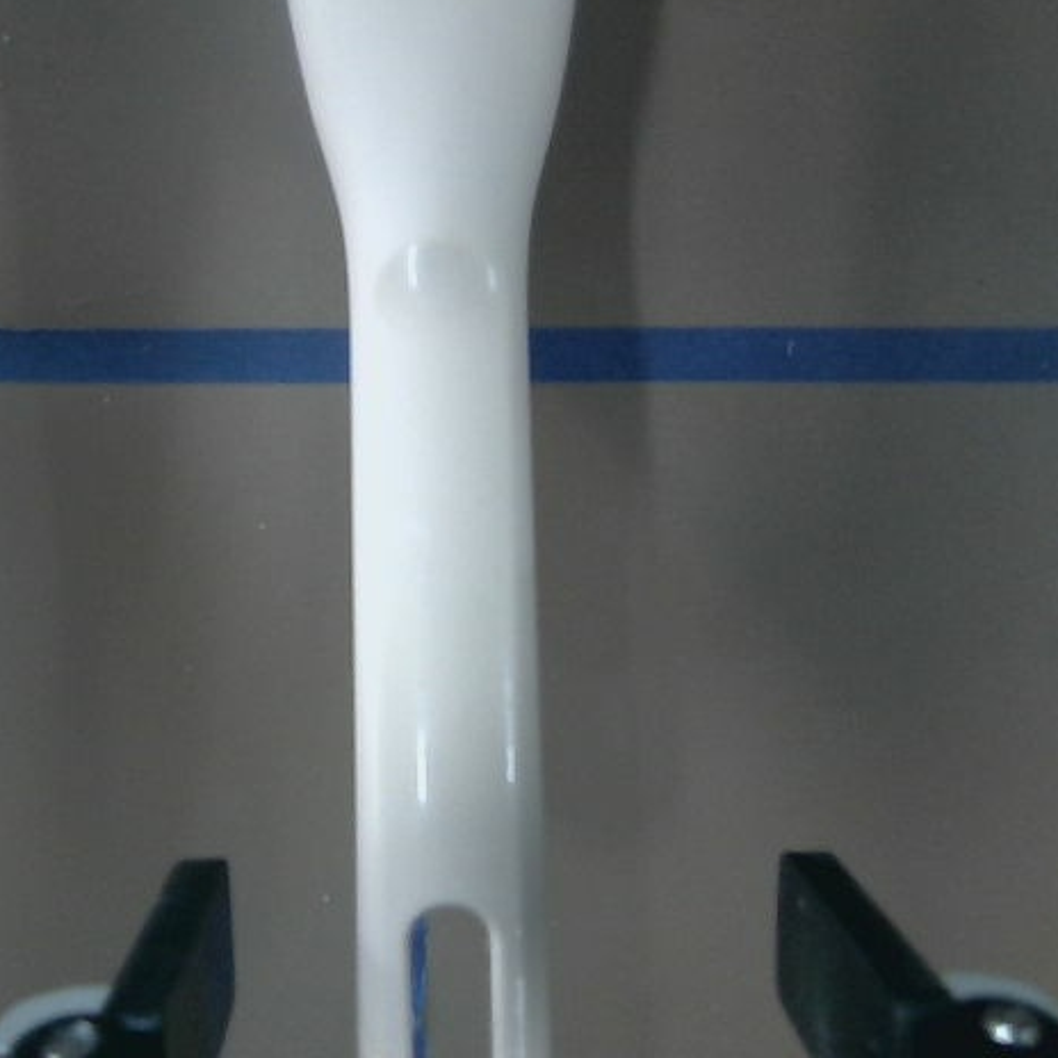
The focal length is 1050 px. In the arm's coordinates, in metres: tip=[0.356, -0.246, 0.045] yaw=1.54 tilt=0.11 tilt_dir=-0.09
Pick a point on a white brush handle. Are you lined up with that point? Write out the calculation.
White brush handle: pixel (429, 60)
Where the gripper would land: (502, 899)
Offset right in the image ~ -0.010 m
Offset up in the image ~ 0.120 m
Image right, in the arm's axes = (cos(yaw), sin(yaw)) = (cos(1.54), sin(1.54)) = (0.031, 1.000)
Image up, in the arm's axes = (-sin(yaw), cos(yaw)) = (-1.000, 0.031)
Move = offset right * image right + offset up * image up = -0.010 * (0.031, 1.000) + 0.120 * (-1.000, 0.031) = (-0.120, -0.006) m
Target = tip + move = (0.356, -0.246) + (-0.120, -0.006) = (0.236, -0.252) m
Length of the move = sqrt((-0.120)**2 + (-0.006)**2) = 0.120 m
Lined up (within 0.02 m)? 0.120 >= 0.02, so no
